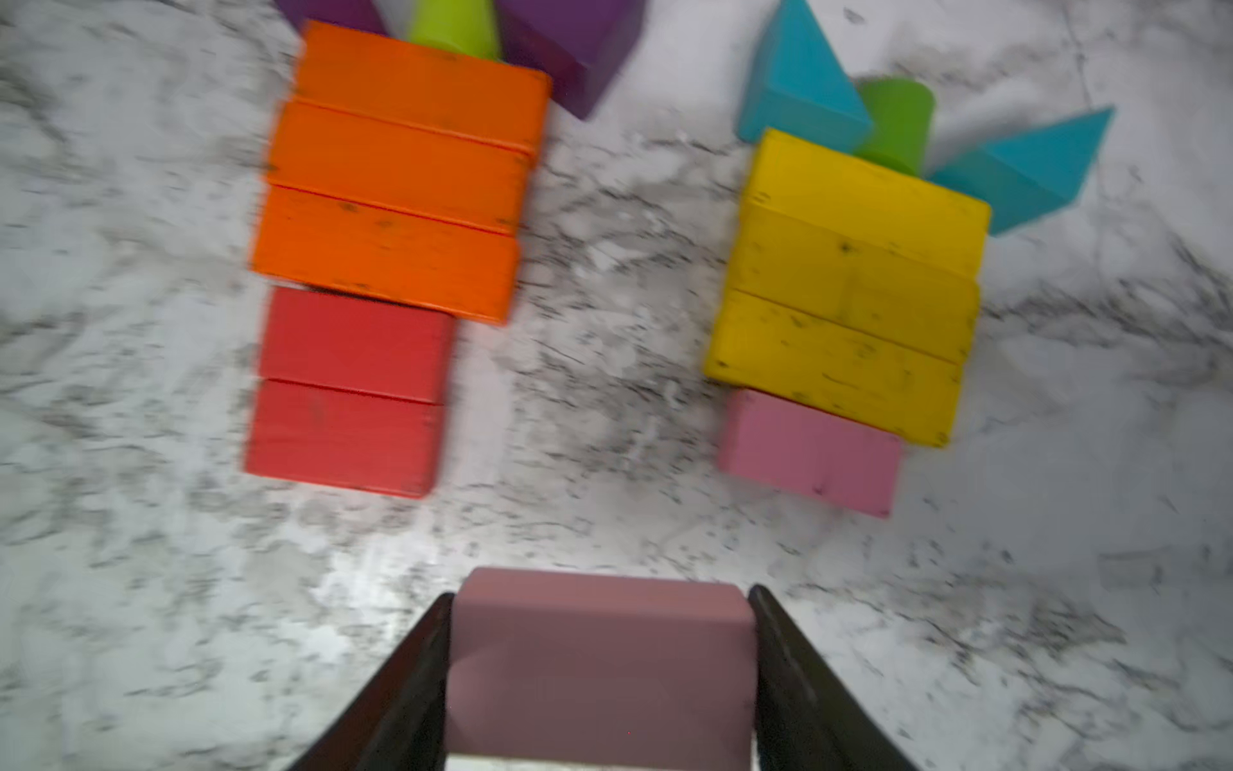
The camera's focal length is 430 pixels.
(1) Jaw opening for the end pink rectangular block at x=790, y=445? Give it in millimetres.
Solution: 28mm
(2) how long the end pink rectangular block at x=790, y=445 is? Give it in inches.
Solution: 2.4in
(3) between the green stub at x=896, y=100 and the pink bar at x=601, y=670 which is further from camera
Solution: the green stub
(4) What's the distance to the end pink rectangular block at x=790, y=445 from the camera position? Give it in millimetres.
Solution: 152mm
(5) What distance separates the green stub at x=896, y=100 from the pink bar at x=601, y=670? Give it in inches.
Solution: 8.0in
